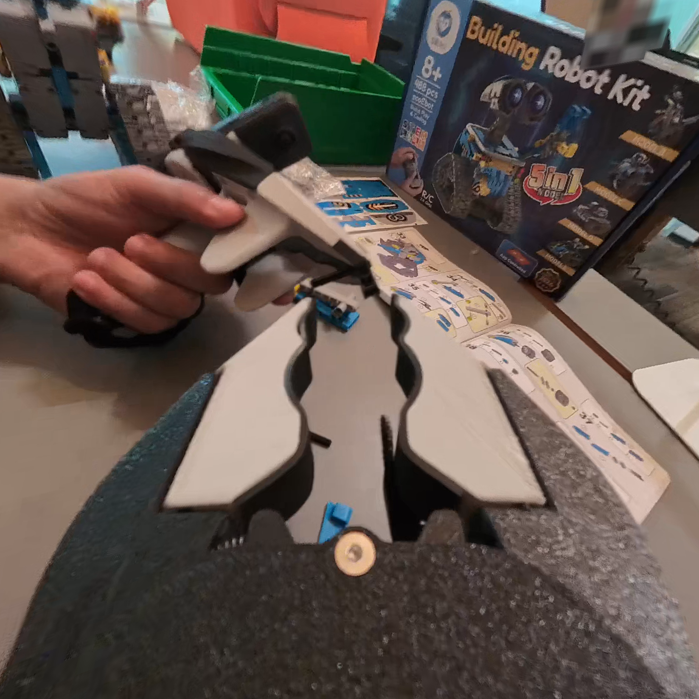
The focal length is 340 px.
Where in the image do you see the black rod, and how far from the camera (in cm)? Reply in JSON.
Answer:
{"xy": [332, 277], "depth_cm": 16.8}

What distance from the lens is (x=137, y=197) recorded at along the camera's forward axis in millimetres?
183

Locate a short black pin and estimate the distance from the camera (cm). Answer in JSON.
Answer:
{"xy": [321, 440], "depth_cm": 22.9}

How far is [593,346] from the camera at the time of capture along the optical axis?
0.378 m

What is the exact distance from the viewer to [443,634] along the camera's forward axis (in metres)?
0.045

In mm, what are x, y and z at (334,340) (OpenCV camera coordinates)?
(-12, -9, 292)

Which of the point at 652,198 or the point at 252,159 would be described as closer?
the point at 252,159

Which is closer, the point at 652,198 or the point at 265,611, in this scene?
the point at 265,611

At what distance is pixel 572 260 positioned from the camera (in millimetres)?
378

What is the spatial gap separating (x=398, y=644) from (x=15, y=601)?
0.196 meters

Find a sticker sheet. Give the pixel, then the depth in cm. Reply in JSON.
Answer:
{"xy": [366, 206], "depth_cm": 45.8}

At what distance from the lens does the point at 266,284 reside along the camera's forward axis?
194mm

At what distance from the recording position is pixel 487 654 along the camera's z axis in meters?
0.043

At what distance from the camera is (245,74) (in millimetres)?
526

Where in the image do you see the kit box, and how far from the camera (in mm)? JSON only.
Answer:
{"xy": [546, 139], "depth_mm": 342}

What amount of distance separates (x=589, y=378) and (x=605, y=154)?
218mm

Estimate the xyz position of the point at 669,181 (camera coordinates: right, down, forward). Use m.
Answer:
(0.284, -0.150, 0.287)

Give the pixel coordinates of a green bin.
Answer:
(304, 104)

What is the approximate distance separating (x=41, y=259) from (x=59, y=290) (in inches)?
0.73

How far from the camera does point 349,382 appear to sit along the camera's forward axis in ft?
0.878

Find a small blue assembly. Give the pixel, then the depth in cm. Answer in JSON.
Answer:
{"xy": [337, 311], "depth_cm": 29.1}

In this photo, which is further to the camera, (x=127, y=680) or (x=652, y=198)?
(x=652, y=198)

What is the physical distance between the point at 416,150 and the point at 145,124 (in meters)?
0.332
